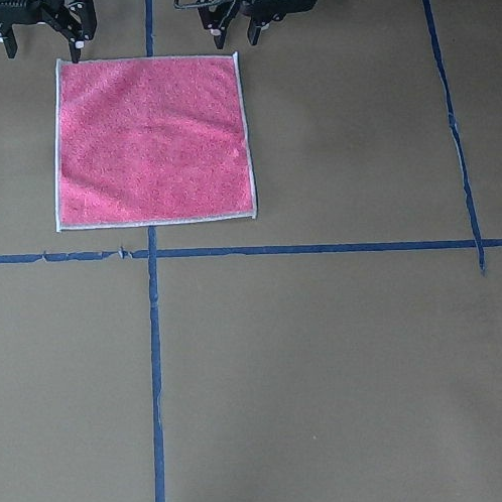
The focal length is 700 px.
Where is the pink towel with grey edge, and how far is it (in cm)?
(142, 140), 88.8 cm
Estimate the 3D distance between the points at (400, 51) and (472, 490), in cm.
55.4
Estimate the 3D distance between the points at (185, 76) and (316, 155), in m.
0.20
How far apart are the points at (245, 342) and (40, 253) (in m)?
0.26
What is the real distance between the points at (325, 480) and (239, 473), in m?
0.09
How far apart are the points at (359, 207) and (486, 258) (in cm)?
16.3
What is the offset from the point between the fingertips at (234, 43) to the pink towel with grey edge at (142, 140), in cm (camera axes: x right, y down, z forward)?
-11.9, 13.0, -3.7
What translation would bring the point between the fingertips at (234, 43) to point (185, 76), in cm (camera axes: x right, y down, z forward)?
-6.4, 4.2, 0.5
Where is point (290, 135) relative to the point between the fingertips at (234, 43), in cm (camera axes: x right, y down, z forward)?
7.3, 12.3, -1.5
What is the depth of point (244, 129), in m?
0.91
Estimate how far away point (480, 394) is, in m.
0.78
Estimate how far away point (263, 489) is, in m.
0.73
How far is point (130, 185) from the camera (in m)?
0.87
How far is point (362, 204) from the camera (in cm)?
87.4
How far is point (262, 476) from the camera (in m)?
0.74
